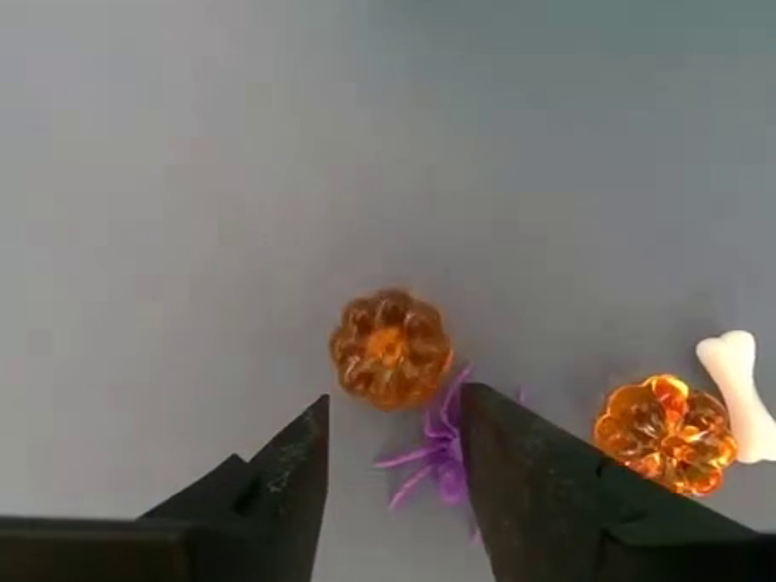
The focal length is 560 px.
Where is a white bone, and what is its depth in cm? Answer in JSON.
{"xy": [728, 351], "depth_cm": 10.7}
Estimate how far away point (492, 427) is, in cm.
8.6
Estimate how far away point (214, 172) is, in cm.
11.9
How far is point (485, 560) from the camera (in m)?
0.118
